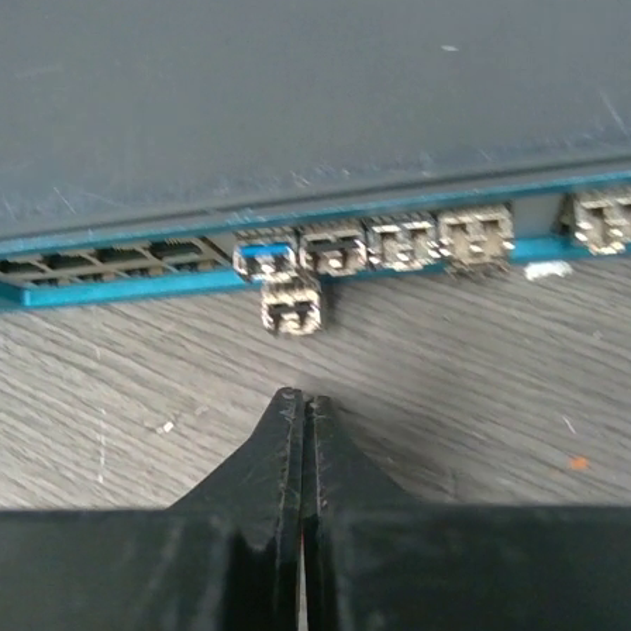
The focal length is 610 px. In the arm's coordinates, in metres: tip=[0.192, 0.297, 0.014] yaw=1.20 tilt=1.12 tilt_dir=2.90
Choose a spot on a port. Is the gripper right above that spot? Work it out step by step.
Port: pixel (475, 228)
Where the gripper would land: (308, 411)
Error right in the picture ≈ 0.042 m
Error up in the picture ≈ 0.032 m
Picture right, in the arm's axes = (cos(yaw), sin(yaw)) = (cos(1.20), sin(1.20)) = (0.362, 0.932)
Picture up, in the arm's axes = (-sin(yaw), cos(yaw)) = (-0.932, 0.362)
Move = error right × picture right + error up × picture up = 0.042 × (0.362, 0.932) + 0.032 × (-0.932, 0.362) = (-0.015, 0.051) m
Target = tip + move = (0.192, 0.297) + (-0.015, 0.051) = (0.177, 0.348) m
Distance to move = √((-0.015)² + 0.051²) = 0.053 m
Lined up (within 0.02 m)? 0.053 ≥ 0.02, so no
